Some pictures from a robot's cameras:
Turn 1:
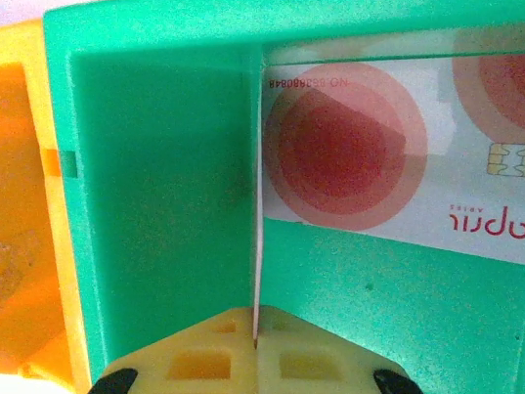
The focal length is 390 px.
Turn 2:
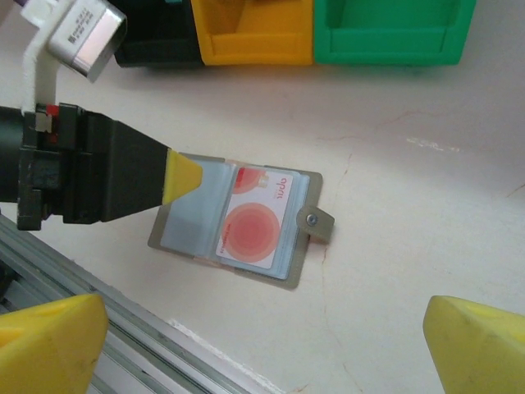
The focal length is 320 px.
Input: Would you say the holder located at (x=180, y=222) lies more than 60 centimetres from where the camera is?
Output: no
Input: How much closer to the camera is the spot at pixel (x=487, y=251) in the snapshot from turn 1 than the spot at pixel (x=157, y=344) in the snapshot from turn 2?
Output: 18.1 centimetres
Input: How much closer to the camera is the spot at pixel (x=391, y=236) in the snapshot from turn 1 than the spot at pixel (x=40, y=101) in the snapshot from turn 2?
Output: 4.2 centimetres
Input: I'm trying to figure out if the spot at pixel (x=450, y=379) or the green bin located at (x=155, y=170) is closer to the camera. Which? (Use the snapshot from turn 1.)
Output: the green bin located at (x=155, y=170)
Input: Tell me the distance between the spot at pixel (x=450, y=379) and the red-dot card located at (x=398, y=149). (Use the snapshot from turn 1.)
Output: approx. 8.1 centimetres
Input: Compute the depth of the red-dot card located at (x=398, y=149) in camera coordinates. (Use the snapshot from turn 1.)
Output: approx. 11.5 centimetres
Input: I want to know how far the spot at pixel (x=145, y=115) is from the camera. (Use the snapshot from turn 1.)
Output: approx. 10.0 centimetres
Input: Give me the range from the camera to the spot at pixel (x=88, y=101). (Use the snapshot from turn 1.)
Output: approx. 8.5 centimetres
